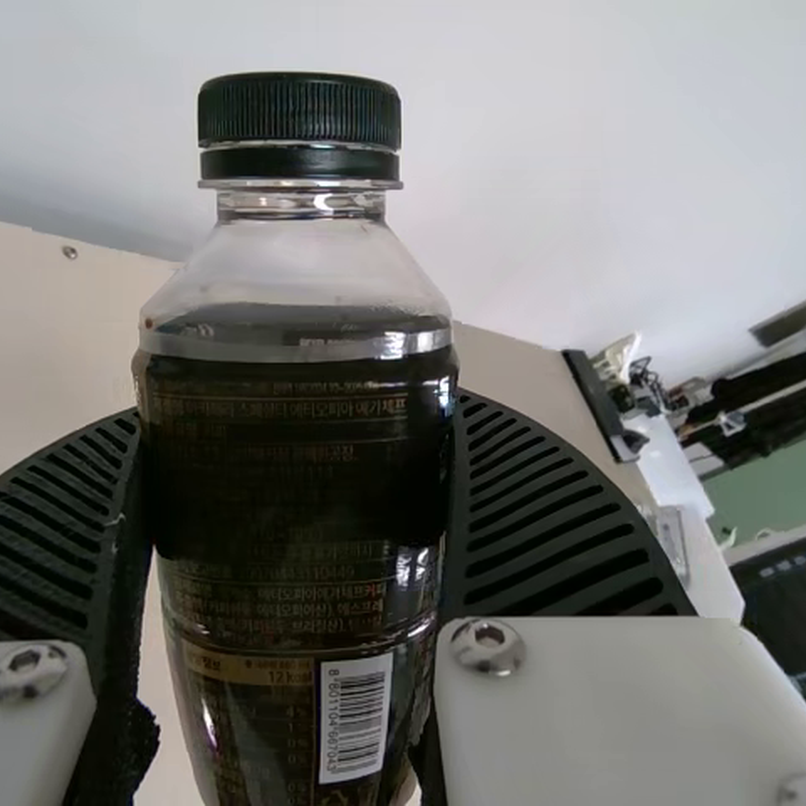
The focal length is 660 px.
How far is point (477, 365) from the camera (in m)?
1.146
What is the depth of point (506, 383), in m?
1.198
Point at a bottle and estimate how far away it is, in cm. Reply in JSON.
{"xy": [296, 506], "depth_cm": 10.3}
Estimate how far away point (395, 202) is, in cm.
85.0
